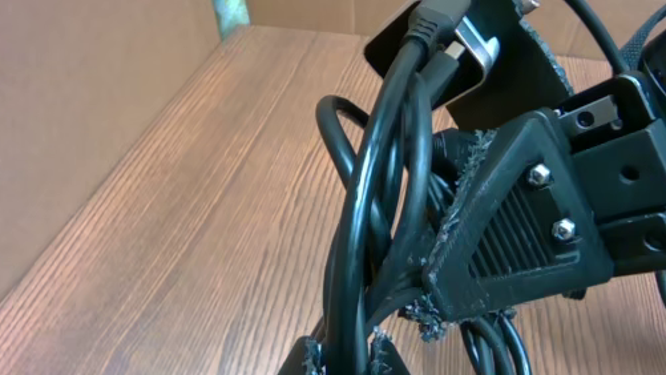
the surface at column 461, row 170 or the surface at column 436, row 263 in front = The surface at column 436, row 263
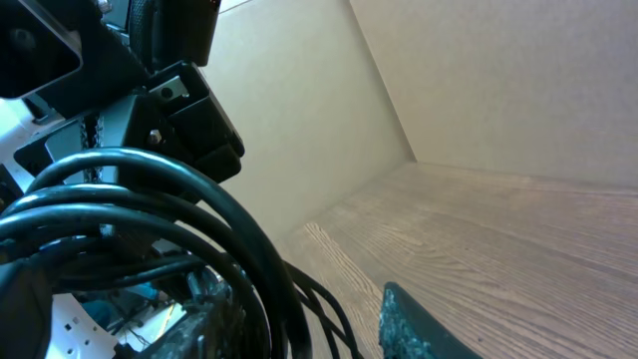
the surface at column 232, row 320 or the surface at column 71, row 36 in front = The surface at column 232, row 320
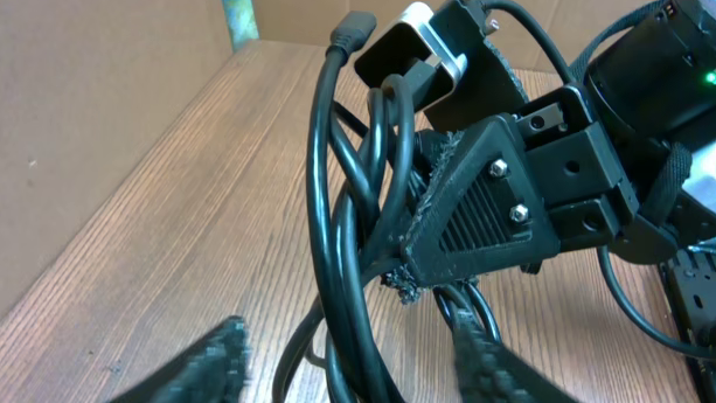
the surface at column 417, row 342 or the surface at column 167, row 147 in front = The surface at column 417, row 342
